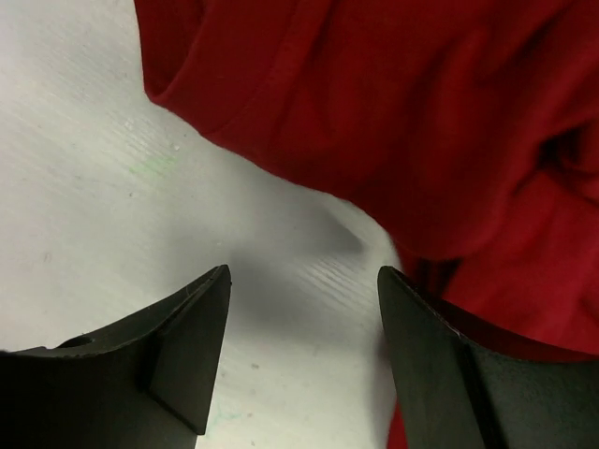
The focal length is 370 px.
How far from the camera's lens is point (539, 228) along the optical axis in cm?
15.8

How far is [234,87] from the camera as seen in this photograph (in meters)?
0.107

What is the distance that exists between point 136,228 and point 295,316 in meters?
0.081

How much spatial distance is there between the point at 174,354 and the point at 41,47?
0.116 metres

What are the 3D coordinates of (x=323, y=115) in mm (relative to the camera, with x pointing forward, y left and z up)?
(122, -5, 38)

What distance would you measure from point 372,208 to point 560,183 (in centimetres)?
8.1

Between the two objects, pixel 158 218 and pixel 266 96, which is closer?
pixel 266 96

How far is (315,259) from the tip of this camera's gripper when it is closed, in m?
0.018

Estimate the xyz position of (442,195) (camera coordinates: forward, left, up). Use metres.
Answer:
(0.133, -0.049, 0.013)

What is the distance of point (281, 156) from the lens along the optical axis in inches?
4.93

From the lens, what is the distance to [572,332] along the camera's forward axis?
7.44 inches

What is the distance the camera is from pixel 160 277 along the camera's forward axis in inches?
6.29

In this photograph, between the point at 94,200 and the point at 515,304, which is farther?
the point at 515,304

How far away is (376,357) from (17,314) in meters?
0.167

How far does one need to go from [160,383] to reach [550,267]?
16.5cm

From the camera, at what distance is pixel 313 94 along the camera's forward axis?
0.119 meters

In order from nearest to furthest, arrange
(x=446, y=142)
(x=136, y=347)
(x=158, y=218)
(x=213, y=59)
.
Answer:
(x=136, y=347)
(x=213, y=59)
(x=446, y=142)
(x=158, y=218)

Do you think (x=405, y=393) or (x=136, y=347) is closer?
(x=136, y=347)

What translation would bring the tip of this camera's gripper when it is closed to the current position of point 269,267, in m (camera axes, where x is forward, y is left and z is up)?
(0.015, 0.015, 0.001)

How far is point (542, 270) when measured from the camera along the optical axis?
163 mm

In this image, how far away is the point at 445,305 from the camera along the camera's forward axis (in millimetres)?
100

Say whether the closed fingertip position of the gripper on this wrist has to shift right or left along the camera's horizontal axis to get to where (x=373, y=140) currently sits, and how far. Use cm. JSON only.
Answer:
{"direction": "right", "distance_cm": 2.5}

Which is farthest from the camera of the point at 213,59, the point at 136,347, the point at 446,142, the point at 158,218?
the point at 158,218

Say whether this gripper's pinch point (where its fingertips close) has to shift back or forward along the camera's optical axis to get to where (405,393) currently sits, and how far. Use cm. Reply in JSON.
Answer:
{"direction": "back", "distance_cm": 4.0}

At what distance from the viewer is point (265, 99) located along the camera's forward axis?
110 millimetres

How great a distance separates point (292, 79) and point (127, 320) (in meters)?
0.081

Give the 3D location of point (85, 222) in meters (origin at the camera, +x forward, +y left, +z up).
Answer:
(0.147, 0.089, 0.003)
